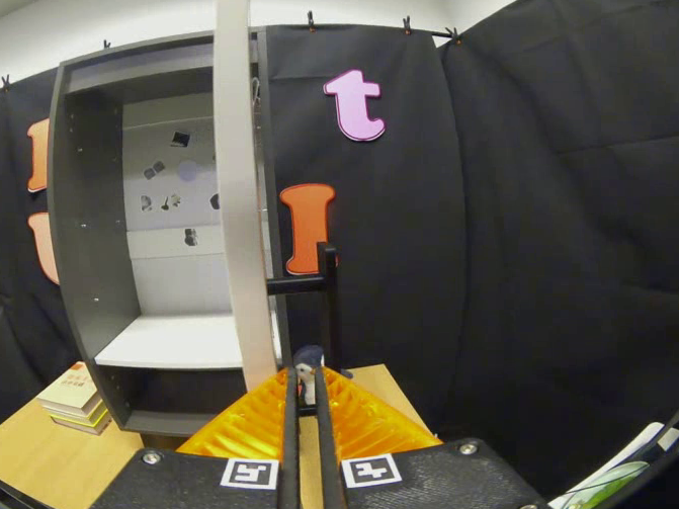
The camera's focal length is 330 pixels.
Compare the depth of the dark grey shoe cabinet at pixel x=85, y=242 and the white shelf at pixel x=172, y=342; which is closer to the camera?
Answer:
the dark grey shoe cabinet
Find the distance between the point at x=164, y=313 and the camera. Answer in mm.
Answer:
~676 mm
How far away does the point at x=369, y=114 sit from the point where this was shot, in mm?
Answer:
~952 mm
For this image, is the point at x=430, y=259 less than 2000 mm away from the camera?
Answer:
yep
